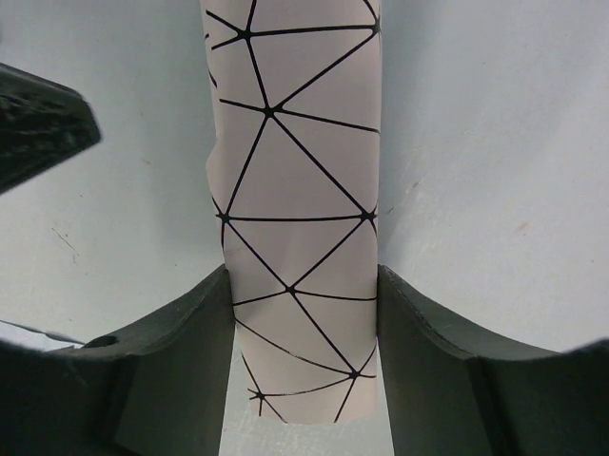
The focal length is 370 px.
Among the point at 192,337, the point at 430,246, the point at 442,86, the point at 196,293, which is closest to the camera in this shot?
the point at 192,337

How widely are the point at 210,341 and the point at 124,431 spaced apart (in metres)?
0.042

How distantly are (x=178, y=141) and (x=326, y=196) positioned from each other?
6.6cm

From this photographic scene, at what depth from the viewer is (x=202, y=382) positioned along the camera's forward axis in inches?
3.73

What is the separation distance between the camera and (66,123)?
0.087 metres

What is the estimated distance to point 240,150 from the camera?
0.362 ft

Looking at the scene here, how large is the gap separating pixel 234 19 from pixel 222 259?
0.315ft

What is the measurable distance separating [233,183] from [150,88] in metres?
0.054

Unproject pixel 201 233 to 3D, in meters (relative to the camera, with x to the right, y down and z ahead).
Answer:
(-0.045, 0.001, 0.157)

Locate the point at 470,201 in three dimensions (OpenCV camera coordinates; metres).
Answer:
(0.065, -0.012, 0.149)

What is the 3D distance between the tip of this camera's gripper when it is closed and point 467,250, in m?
0.070

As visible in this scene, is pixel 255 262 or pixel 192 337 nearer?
pixel 192 337

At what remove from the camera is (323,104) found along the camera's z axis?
0.104 metres

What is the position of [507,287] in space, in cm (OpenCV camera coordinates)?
(8.8, 2.5, 16.4)

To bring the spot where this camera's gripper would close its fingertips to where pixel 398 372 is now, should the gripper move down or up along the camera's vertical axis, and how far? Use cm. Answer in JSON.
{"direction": "down", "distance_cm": 2.4}

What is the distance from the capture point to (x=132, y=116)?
0.138m

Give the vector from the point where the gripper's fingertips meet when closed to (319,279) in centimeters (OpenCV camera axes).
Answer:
(0.5, 0.0, -2.5)

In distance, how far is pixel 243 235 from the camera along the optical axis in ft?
0.395

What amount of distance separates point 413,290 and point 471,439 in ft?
0.170

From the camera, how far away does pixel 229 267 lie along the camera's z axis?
126 mm

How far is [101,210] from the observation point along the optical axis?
15.4cm

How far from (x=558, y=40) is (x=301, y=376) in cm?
14.9

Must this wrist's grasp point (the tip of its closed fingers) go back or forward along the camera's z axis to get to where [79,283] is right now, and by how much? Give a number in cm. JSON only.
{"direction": "forward", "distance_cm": 1.9}

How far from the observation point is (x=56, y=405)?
1.82 inches

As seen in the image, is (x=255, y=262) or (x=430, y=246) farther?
(x=430, y=246)

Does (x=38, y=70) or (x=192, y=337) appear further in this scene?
(x=38, y=70)

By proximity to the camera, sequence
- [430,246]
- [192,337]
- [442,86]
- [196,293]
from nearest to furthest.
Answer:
[192,337], [196,293], [442,86], [430,246]
